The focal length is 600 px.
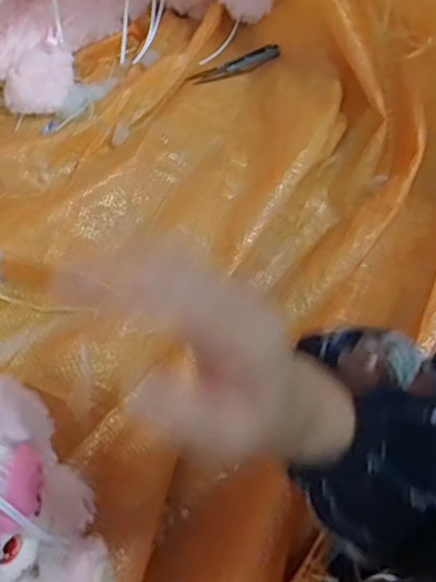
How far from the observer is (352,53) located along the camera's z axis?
52.4cm

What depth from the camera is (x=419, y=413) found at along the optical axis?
0.997 ft

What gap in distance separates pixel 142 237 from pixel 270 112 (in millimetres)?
194

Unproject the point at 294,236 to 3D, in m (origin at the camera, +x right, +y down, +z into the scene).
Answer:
(0.065, -0.051, 0.544)

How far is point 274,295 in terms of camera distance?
51.3 cm

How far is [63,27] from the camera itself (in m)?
0.504

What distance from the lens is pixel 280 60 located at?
57.5 centimetres

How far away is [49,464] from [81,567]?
0.058m

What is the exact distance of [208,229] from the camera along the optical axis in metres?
0.458

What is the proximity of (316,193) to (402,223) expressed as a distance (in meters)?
0.075

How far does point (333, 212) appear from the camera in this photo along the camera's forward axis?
1.828 feet

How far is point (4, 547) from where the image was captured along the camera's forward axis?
0.276 meters

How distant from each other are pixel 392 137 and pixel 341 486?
346mm

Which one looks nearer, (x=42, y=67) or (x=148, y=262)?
(x=148, y=262)

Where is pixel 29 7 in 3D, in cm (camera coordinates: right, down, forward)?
(-16.8, -25.5, 49.1)

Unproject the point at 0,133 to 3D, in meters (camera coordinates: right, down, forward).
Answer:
(-0.183, -0.131, 0.474)

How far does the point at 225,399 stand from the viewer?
245 mm

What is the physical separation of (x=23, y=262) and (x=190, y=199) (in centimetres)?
14.3

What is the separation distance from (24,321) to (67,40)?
0.278 m
